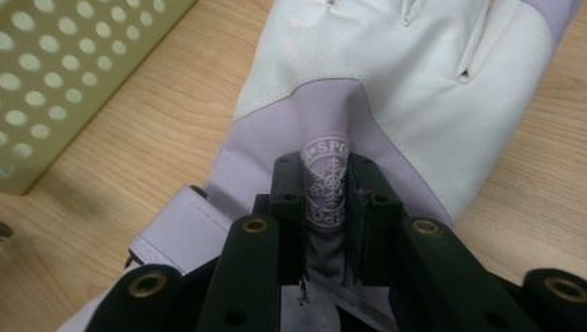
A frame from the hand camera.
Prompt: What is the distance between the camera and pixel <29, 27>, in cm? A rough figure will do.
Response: 16cm

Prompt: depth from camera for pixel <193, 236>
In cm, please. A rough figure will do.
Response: 8cm

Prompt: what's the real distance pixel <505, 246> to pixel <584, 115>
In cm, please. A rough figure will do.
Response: 8cm

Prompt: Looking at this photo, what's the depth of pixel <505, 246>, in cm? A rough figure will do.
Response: 14cm

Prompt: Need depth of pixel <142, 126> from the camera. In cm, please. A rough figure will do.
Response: 21cm

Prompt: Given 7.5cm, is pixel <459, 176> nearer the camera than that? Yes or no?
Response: No

